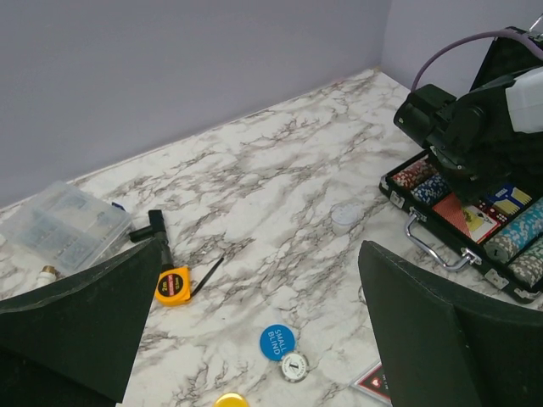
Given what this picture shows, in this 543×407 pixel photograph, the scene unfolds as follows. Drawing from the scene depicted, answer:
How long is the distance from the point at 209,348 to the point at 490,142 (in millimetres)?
445

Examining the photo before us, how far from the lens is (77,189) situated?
63.1 cm

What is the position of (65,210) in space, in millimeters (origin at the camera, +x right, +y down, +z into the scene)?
(-380, 6, 601)

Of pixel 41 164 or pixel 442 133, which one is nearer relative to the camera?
pixel 442 133

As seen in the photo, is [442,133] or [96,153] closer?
[442,133]

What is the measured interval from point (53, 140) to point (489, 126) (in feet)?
2.35

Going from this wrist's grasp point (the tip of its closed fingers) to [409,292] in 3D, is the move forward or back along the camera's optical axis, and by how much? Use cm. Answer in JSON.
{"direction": "back", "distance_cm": 5.4}

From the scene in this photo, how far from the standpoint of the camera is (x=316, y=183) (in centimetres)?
66.3

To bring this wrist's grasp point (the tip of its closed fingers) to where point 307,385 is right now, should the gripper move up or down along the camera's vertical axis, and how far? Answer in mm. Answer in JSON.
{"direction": "down", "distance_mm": 217}

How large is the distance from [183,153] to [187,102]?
110mm

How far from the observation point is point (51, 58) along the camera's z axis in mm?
541

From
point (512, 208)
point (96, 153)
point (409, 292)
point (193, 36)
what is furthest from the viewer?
point (96, 153)

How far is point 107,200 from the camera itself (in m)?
0.66

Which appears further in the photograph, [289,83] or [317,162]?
[289,83]

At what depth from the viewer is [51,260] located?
53.9cm

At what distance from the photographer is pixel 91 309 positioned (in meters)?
0.09

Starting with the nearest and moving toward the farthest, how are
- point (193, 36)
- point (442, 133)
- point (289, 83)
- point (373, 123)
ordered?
point (442, 133), point (193, 36), point (373, 123), point (289, 83)

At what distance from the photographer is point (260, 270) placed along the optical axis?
1.795ft

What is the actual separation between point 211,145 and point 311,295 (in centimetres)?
41.4

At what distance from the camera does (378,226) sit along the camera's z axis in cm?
59.0

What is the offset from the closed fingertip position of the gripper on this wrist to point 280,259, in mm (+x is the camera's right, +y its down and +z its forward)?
(18, 69, 410)

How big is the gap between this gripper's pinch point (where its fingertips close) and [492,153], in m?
0.36

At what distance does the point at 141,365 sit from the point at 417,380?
1.540 ft

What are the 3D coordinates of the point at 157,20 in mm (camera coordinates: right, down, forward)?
(-206, -330, 581)

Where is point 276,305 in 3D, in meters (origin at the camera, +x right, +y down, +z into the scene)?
(0.004, 0.150, 0.509)

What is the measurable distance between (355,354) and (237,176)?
1.302ft

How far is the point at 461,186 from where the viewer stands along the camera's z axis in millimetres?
481
